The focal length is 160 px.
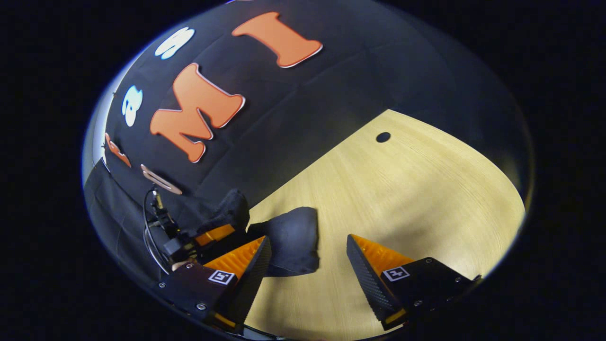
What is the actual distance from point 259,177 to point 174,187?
18.89 inches

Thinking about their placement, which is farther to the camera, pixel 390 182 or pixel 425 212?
pixel 390 182

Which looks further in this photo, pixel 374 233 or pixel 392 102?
pixel 392 102

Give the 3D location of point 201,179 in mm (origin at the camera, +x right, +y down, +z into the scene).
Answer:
(-454, 26, 566)

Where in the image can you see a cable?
(146, 234)

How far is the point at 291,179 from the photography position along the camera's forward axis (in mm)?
675

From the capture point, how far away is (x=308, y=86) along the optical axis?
0.396m

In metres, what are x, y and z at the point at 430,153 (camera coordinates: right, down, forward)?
(0.333, -0.062, 0.293)

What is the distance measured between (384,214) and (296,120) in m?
0.411

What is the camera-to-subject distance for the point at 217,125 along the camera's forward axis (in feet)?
1.400

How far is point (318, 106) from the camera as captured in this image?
0.450 meters

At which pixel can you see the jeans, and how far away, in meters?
[291, 238], 0.396 meters

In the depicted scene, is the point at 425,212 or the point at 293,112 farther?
the point at 293,112

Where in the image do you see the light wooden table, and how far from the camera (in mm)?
(416, 199), 254 mm

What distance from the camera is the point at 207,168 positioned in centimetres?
53.5

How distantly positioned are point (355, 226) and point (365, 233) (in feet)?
0.118

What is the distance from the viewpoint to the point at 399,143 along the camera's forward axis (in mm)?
394

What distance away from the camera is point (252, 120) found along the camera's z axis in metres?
0.446

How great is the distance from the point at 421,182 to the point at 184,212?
1091mm

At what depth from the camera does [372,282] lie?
0.066 meters
